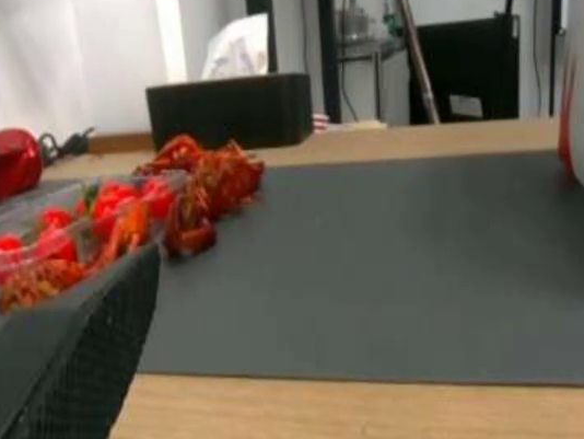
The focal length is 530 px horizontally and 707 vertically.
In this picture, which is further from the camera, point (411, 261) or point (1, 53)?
point (1, 53)

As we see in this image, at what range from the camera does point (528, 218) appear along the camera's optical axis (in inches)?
14.82

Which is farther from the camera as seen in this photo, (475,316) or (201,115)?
(201,115)

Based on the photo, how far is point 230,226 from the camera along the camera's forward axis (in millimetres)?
453

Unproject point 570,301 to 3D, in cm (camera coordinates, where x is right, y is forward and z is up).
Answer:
(14.3, 26.2, -3.2)

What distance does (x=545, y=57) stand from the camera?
2565mm

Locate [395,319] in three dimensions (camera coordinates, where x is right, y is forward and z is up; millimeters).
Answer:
(54, 273, -39)

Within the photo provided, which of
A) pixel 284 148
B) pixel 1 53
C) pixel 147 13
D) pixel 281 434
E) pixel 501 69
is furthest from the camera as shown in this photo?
pixel 501 69

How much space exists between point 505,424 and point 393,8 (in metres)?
2.686

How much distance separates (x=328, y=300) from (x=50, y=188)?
509 millimetres

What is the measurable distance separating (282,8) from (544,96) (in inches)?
76.87

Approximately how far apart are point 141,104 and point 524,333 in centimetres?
77.8

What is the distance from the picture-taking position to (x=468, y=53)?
262.9 centimetres

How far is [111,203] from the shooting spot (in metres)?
0.436

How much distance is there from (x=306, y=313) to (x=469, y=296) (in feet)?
0.297

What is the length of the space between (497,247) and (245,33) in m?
0.563

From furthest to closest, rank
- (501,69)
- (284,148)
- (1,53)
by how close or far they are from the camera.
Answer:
(501,69) → (1,53) → (284,148)

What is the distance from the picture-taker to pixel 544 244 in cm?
33.2

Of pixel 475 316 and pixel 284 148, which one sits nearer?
pixel 475 316

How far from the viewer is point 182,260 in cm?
39.5

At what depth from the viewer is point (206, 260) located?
39.0 cm

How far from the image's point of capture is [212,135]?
0.802m

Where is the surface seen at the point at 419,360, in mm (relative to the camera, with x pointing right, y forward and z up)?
(58, 237, -48)
